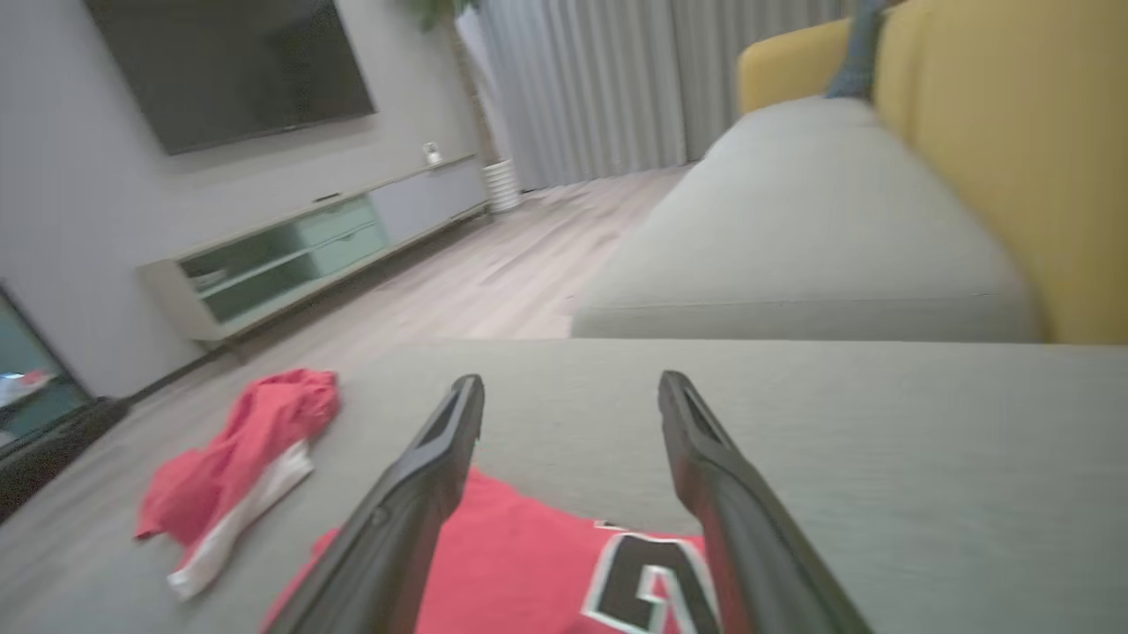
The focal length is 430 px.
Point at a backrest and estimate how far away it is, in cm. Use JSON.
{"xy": [1016, 113], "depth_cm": 52.6}
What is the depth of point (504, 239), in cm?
270.4
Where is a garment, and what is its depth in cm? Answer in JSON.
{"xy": [221, 482], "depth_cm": 35.1}
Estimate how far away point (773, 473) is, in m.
0.247
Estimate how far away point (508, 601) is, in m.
0.182
